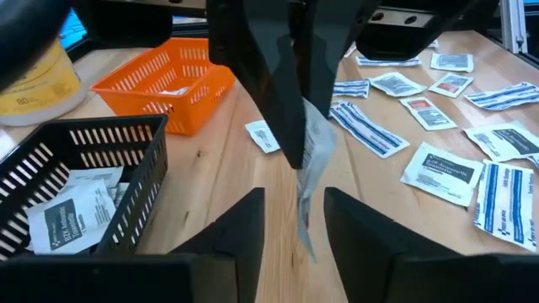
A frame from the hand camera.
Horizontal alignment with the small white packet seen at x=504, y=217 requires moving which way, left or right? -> right
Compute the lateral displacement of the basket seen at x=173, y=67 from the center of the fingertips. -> 6.0in left
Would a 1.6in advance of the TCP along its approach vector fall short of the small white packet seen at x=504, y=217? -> yep
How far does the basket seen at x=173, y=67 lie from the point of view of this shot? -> ~15.5in
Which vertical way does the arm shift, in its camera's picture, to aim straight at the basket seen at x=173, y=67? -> up
